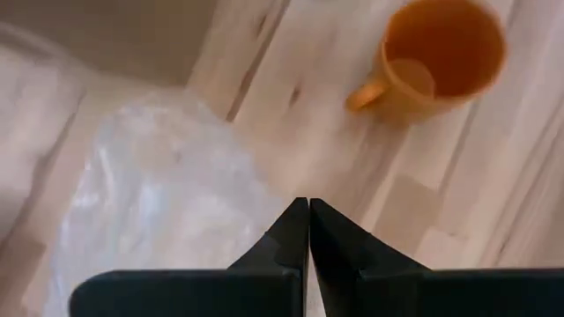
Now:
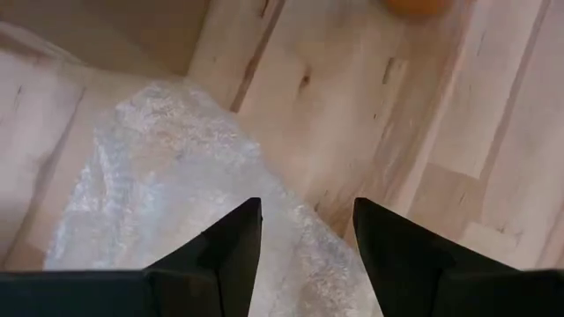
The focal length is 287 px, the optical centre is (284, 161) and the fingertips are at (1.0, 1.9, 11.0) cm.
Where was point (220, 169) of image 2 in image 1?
[214, 172]
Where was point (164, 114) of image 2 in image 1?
[164, 121]
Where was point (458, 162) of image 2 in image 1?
[421, 176]
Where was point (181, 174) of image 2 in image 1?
[179, 175]
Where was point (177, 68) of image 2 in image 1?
[178, 78]
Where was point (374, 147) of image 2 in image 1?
[352, 161]
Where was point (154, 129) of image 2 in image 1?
[155, 134]
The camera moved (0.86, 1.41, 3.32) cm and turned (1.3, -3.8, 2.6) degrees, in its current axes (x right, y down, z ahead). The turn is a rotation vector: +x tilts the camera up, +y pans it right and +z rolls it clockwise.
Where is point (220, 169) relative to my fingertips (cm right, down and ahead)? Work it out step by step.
In image 1: (214, 172)
Lens distortion: small
With the camera's turn undone = (214, 172) rotated by (-1.3, 3.8, -2.6) degrees = (235, 181)
Disparity in x = 235 - 220 = 15 px
Pixels from centre = 235 - 284 = -49 px
Depth = (focal length * move right - pixels from centre * move ahead) / disparity = (287 * 0.86 - (-49) * 3.32) / 15 = (246.82 - (-162.68)) / 15 = 409.5 / 15 = 27.3 cm
Right of the camera = (x - centre x) * depth / focal length = (220 - 284) * 27.3 / 287 = -6.1 cm
Down from the camera = (y - centre y) * depth / focal length = (169 - 161) * 27.3 / 287 = 0.8 cm
Offset = (right, down, depth) - fingertips = (-6.1, 0.8, 27.3) - (1.0, 1.9, 11.0) = (-7.1, -1.1, 16.3) cm
Between the fingers? no
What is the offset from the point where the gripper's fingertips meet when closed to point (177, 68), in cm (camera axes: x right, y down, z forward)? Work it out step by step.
In image 1: (178, 78)
Lens distortion: small
With the camera's turn undone = (178, 78) rotated by (-1.3, 3.8, -2.6) degrees = (196, 91)
Disparity in y = 91 - 68 = 23 px
Pixels from centre = 91 - 161 = -70 px
Depth = (focal length * move down - pixels from centre * move ahead) / disparity = (287 * 1.41 - (-70) * 3.32) / 23 = (404.67 - (-232.4)) / 23 = 637.07 / 23 = 27.7 cm
Right of the camera = (x - centre x) * depth / focal length = (177 - 284) * 27.7 / 287 = -10.3 cm
Down from the camera = (y - centre y) * depth / focal length = (68 - 161) * 27.7 / 287 = -9.0 cm
Offset = (right, down, depth) - fingertips = (-10.3, -9.0, 27.7) - (1.0, 1.9, 11.0) = (-11.3, -10.9, 16.7) cm
Between the fingers? no
